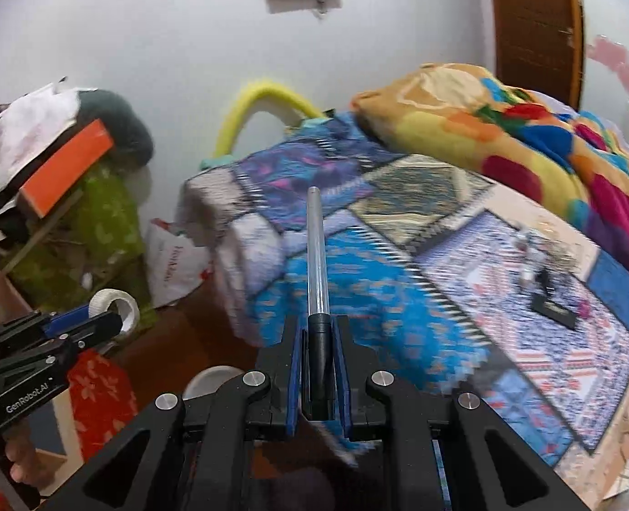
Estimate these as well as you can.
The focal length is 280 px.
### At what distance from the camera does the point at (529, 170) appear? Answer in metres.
approximately 0.385 m

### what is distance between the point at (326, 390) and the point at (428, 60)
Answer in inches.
approximately 84.8 in

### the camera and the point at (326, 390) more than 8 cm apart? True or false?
true

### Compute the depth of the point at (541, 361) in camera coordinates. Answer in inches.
approximately 7.9 in

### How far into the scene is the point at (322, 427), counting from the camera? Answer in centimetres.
approximately 31.1 cm

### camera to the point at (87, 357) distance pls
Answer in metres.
approximately 0.574 m

